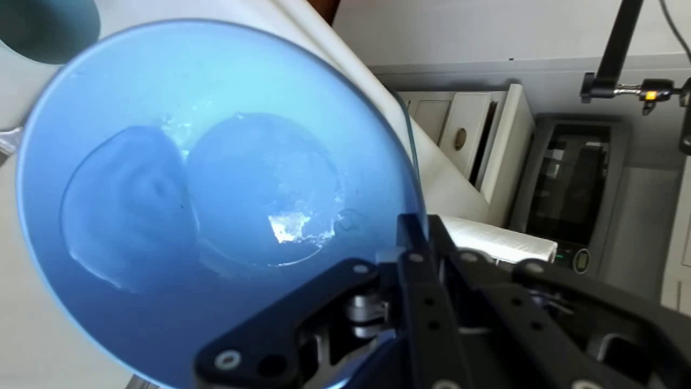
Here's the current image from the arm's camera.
Can you see whether pixel column 318, row 133 or pixel column 317, row 293 is farther from the camera? -> In terms of distance to the camera, between pixel column 318, row 133 and pixel column 317, row 293 the larger belongs to pixel column 318, row 133.
Find the distance between pixel column 366, row 334 and the camera. -> Seen from the camera, pixel column 366, row 334 lies at a depth of 12.3 centimeters.
Find how much deeper pixel column 566, row 46 is than pixel column 636, row 90 in this image. -> Depth-wise, pixel column 566, row 46 exceeds pixel column 636, row 90 by 90.0 centimeters.
Estimate depth: pixel column 201, row 99. -> The estimated depth of pixel column 201, row 99 from the camera is 18.5 centimeters.
what depth is pixel column 390, row 166 at -> From where the picture was taken, pixel column 390, row 166 is about 17.6 centimeters away.
Between pixel column 318, row 133 and pixel column 390, row 166, how far is it? -> The distance of pixel column 390, row 166 from pixel column 318, row 133 is about 4.0 centimeters.
Give me the direct distance from pixel column 201, row 99 to pixel column 317, row 293. -> Pixel column 201, row 99 and pixel column 317, row 293 sit about 12.2 centimeters from each other.
